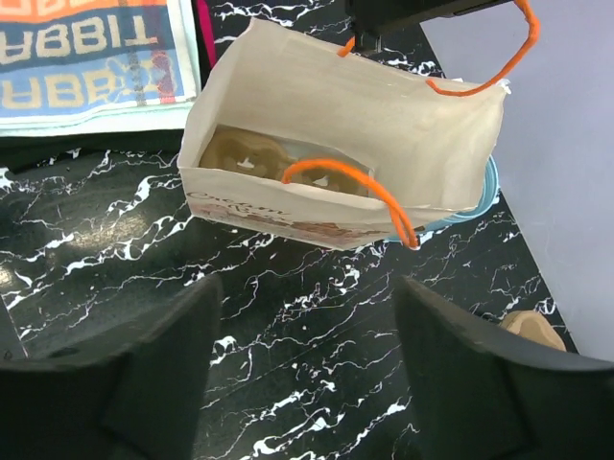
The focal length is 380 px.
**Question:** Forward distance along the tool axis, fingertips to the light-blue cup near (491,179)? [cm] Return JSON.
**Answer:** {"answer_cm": 25}

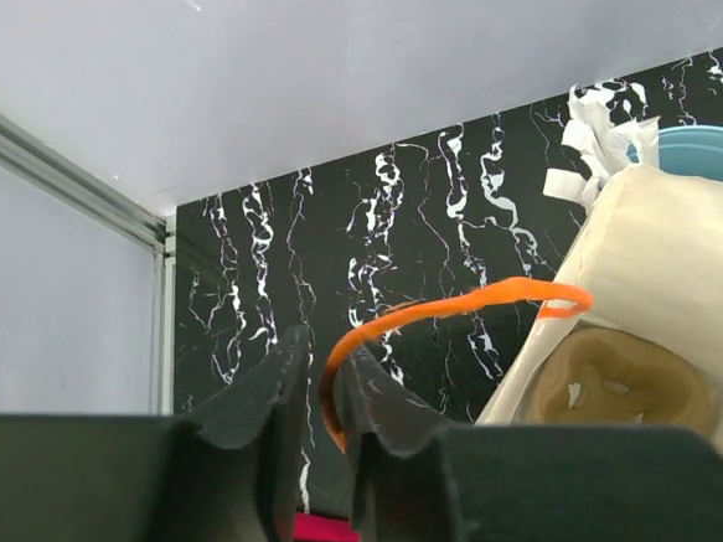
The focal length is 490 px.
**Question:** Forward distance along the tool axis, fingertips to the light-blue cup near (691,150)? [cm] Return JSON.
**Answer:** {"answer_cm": 18}

